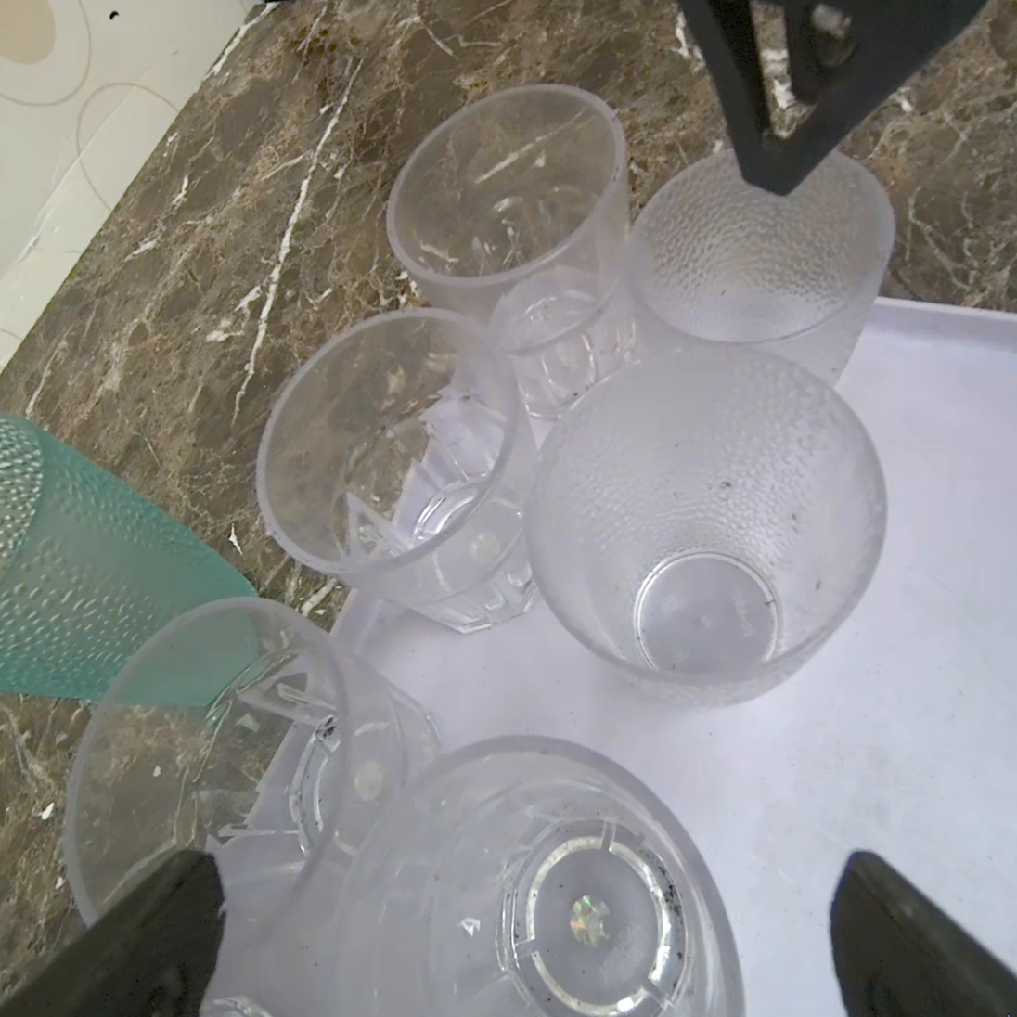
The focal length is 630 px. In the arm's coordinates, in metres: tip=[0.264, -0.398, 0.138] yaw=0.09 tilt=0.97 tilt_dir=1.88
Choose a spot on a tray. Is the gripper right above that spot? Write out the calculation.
Tray: at (994, 736)
Where the gripper would land: (636, 876)
Gap right in the image ≈ 0.110 m
Gap up in the image ≈ 0.034 m
Image right, in the arm's axes = (cos(yaw), sin(yaw)) = (cos(0.09), sin(0.09)) = (0.996, 0.090)
Image up, in the arm's axes = (-sin(yaw), cos(yaw)) = (-0.090, 0.996)
Move = gap right · image right + gap up · image up = 0.110 · (0.996, 0.090) + 0.034 · (-0.090, 0.996) = (0.107, 0.044) m
Target = tip + move = (0.264, -0.398) + (0.107, 0.044) = (0.371, -0.354) m
Distance to move = √(0.107² + 0.044²) = 0.116 m
Lined up (within 0.02 m)? 0.116 ≥ 0.02, so no
